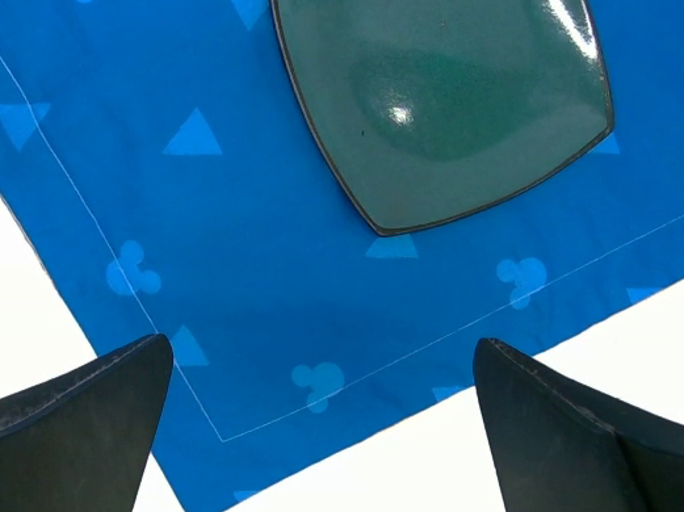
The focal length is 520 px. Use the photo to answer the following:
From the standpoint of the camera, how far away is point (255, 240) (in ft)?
1.076

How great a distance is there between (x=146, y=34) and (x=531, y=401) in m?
0.304

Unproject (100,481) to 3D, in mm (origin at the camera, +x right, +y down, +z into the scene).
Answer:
(-51, 47, 103)

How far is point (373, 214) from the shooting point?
0.319 metres

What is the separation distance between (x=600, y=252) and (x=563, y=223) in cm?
3.5

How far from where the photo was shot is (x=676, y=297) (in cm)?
36.4

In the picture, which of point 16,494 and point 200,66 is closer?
point 16,494

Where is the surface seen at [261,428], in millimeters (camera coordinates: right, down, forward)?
(-54, 117, 341)

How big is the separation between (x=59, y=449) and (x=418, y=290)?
0.893 ft

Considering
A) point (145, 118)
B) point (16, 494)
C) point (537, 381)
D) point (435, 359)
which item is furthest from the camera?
point (435, 359)

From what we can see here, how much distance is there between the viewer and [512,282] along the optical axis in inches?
13.68

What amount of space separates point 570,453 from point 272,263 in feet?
0.853

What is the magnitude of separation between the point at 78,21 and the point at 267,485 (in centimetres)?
31.6

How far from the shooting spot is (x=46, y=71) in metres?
0.306

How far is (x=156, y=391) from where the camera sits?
0.450 feet

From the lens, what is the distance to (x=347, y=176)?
0.317 metres

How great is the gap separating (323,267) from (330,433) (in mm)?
116

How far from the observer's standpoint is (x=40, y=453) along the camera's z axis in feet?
0.273

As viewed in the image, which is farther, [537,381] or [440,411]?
[440,411]

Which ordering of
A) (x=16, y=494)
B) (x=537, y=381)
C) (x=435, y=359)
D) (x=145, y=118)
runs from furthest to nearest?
1. (x=435, y=359)
2. (x=145, y=118)
3. (x=537, y=381)
4. (x=16, y=494)

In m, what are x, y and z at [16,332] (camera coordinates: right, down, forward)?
(-0.208, 0.049, 0.322)

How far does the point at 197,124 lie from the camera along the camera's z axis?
31.8cm

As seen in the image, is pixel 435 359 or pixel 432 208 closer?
pixel 432 208
